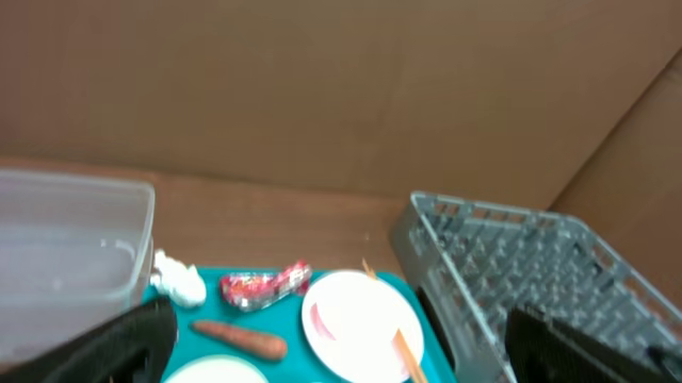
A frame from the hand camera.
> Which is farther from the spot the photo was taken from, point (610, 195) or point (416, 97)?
point (610, 195)
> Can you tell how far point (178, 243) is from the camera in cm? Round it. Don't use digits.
fifty-five centimetres
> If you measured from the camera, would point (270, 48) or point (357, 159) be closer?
point (270, 48)
